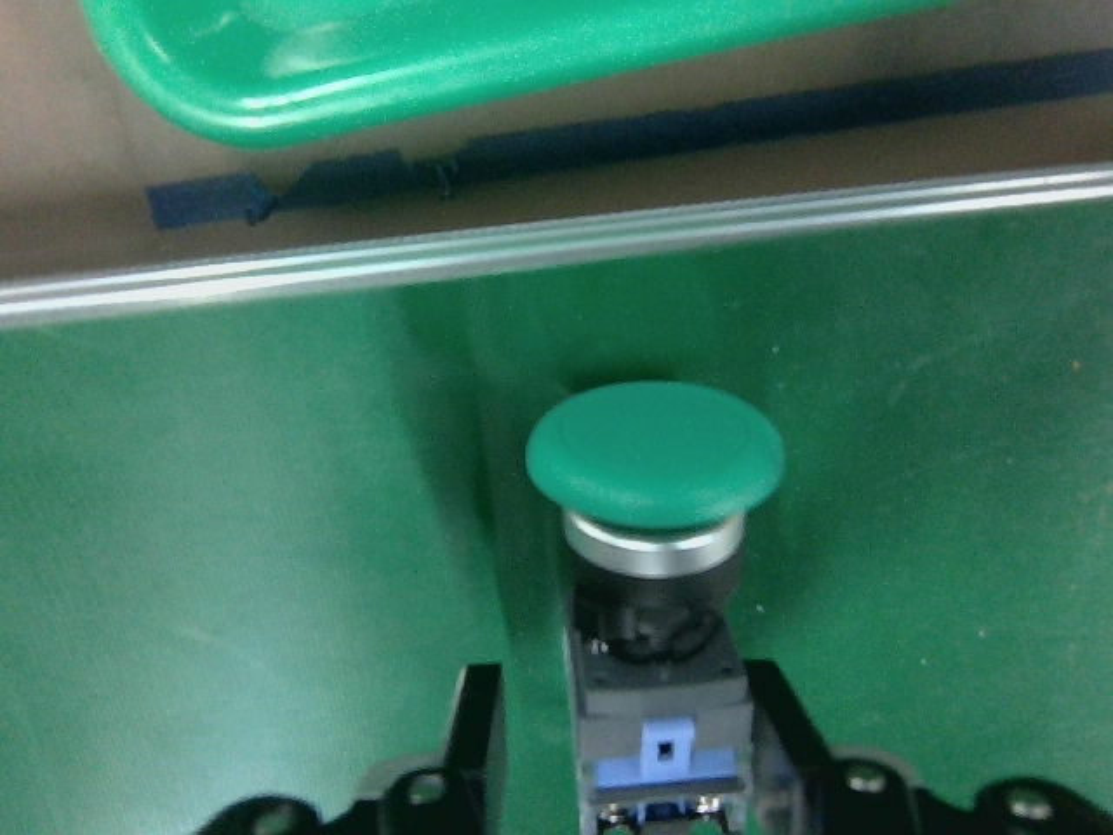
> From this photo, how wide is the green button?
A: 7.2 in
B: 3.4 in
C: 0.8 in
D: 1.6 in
D
